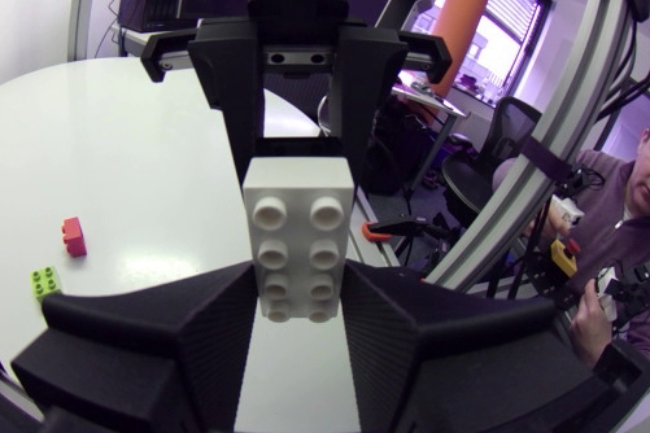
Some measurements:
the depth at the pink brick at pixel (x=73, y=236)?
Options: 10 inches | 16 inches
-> 10 inches
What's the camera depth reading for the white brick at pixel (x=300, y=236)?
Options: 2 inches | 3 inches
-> 3 inches
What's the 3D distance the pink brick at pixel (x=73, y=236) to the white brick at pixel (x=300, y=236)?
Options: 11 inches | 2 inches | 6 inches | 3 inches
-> 11 inches
